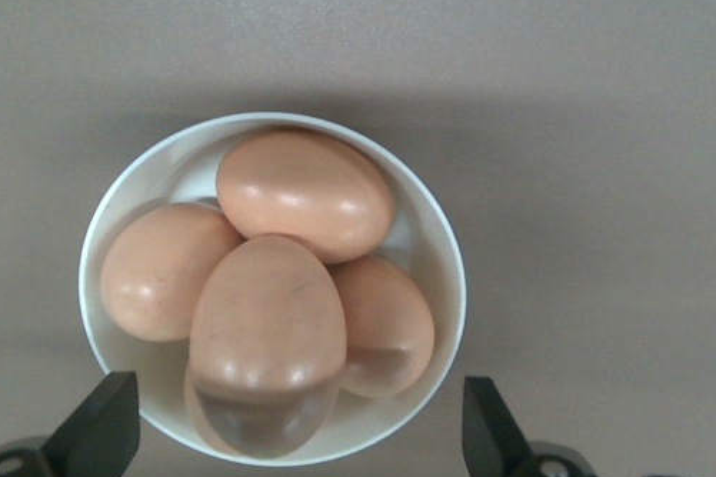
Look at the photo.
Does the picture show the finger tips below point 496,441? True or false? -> false
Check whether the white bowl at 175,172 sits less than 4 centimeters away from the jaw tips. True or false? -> false
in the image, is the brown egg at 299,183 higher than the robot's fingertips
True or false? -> true
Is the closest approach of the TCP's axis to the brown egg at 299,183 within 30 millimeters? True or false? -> false
